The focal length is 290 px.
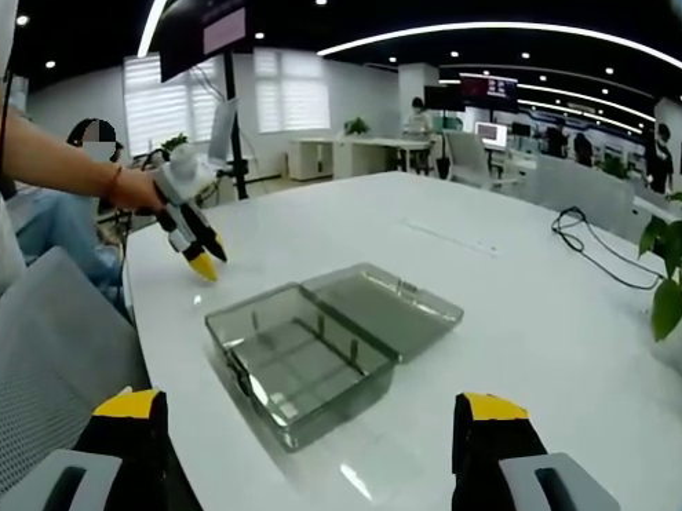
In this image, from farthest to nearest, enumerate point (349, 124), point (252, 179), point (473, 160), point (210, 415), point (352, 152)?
point (252, 179) → point (349, 124) → point (352, 152) → point (473, 160) → point (210, 415)

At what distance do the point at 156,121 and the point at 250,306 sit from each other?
496.6 cm

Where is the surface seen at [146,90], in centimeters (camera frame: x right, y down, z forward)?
(-307.6, -278.8, 342.6)

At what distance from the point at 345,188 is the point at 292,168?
13.678ft

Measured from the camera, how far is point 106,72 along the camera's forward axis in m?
2.875

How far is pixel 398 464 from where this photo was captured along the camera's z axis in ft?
0.576

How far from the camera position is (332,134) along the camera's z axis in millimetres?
5627

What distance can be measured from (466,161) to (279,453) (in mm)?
2183

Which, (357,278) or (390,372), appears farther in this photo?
(357,278)

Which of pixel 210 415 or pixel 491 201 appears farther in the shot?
pixel 491 201

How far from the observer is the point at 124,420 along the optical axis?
3.57 inches

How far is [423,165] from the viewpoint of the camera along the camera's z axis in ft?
13.825

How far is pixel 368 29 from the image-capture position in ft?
13.197

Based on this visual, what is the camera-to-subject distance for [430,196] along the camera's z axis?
2.974 ft

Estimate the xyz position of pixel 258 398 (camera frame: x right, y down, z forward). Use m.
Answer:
(-0.060, 0.107, 0.192)

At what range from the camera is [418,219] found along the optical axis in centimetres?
68.9

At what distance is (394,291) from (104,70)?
18.156 feet
